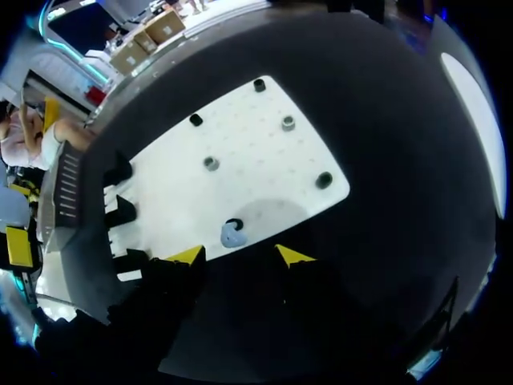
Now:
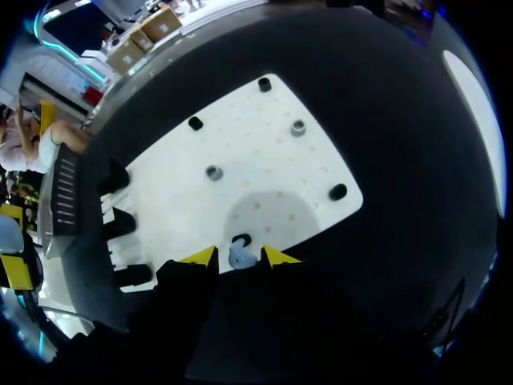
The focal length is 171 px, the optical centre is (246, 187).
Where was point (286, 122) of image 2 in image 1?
[278, 118]
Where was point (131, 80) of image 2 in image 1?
[134, 81]
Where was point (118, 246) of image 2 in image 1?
[118, 235]
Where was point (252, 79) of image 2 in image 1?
[250, 80]
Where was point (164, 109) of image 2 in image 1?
[167, 107]
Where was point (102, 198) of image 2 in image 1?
[105, 190]
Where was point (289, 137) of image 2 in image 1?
[281, 131]
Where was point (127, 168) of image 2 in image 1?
[130, 161]
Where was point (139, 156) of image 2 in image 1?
[143, 151]
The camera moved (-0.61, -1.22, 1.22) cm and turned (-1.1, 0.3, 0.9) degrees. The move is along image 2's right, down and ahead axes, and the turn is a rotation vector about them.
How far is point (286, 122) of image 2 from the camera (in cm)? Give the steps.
Same point in image 1: (278, 118)
Lens distortion: small
Corrected for the turn = (278, 118) rotated by (1.1, -0.3, -0.9) degrees = (276, 114)
Shift in x = 276 − 286 = -10 px
Pixels from centre = 276 − 246 = 30 px
Depth = (focal length × move right − pixels from centre × move ahead) / shift = (171 × (-0.61) − 30 × 1.22) / (-10) = (-104.31 − 36.6) / (-10) = -140.91 / (-10) = 14.1 cm
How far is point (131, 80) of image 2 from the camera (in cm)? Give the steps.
Same point in image 1: (134, 81)
Lens distortion: too large to triangulate
Depth ≈ 172.3 cm
